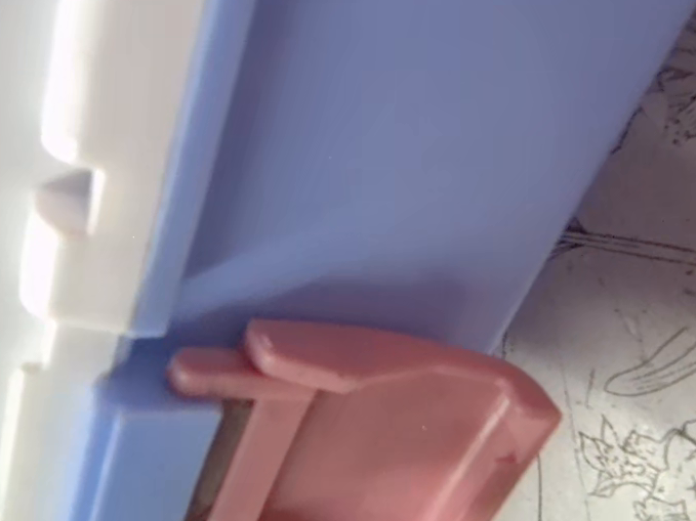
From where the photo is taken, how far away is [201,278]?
0.280 ft

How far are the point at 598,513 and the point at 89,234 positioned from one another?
0.134m

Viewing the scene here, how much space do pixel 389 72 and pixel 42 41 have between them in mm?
37

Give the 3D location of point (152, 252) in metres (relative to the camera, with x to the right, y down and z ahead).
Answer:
(-0.022, -0.001, 0.076)

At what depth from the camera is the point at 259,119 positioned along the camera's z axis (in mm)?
77

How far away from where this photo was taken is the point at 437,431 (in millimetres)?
109

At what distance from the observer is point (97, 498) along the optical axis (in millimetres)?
89

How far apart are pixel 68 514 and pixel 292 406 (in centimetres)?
3.4

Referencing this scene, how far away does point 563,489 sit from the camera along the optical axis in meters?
0.165

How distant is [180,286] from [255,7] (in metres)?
0.032

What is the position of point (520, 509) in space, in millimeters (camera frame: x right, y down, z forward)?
(42, 58, 174)

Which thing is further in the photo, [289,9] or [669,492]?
[669,492]

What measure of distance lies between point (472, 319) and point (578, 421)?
64 millimetres

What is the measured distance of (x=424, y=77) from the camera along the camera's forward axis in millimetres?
82

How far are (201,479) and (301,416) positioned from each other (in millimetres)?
17

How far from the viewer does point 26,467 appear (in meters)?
0.089

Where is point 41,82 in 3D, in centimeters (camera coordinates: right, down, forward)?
(-3.0, -1.6, 6.6)

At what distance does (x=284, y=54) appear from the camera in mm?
73

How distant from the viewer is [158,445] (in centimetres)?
8.8
